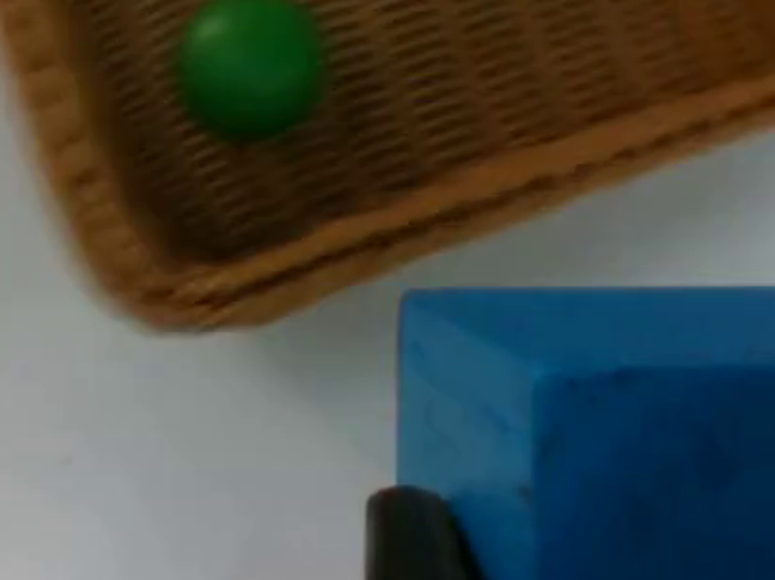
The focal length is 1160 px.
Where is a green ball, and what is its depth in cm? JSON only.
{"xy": [252, 44], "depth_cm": 32.9}
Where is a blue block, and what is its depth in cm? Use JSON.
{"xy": [644, 455], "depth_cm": 8.9}
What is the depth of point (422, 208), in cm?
30.4
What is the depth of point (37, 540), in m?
0.336
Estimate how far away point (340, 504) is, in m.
0.348
